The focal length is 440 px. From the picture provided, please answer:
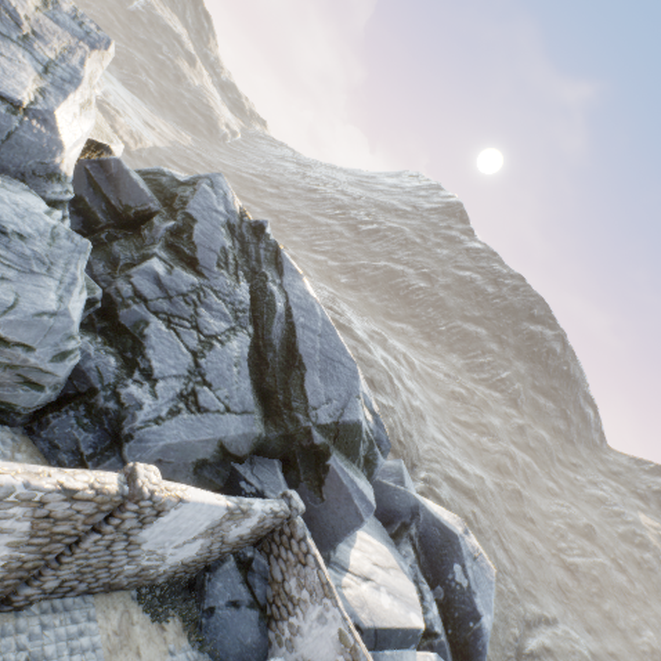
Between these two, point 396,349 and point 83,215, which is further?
point 396,349

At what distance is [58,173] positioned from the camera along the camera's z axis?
1261cm

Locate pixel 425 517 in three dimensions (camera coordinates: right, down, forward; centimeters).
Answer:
(430, 838, 2078)

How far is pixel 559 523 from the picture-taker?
56981mm

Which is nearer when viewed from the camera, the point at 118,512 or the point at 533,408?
the point at 118,512

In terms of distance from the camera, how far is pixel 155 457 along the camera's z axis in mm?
11332

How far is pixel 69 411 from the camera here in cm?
1118

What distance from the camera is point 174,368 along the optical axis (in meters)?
12.4

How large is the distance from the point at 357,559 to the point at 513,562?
33341mm

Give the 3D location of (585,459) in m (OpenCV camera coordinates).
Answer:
(46.13, 22.98, 82.07)

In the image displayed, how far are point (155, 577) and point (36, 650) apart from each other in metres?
2.92

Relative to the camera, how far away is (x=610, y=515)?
6830 centimetres

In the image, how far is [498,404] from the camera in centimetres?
7497

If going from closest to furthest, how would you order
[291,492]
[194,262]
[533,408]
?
[291,492] → [194,262] → [533,408]

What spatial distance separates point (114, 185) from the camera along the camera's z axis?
52.4 feet

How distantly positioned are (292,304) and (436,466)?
30604 millimetres

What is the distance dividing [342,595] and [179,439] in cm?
705

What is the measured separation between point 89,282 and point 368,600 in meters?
12.8

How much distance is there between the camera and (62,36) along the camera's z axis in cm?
1374

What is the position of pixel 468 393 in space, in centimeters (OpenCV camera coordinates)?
(2117, 938, 6899)

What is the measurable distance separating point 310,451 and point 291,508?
2.91 meters

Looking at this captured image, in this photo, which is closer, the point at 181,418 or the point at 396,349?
the point at 181,418

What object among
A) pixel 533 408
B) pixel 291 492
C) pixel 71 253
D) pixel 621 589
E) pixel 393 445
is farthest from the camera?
pixel 533 408
